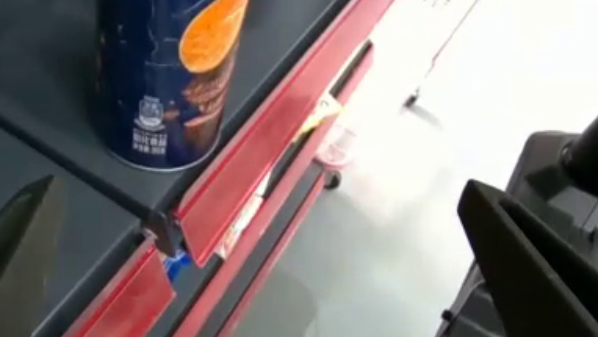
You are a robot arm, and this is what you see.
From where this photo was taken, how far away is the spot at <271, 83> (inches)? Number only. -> 13.0
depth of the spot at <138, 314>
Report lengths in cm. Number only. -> 23.7
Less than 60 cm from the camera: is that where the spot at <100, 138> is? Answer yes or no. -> yes
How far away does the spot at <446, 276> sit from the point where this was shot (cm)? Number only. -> 160.9
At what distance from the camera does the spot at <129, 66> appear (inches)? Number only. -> 8.4
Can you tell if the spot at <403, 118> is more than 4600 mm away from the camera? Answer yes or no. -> no
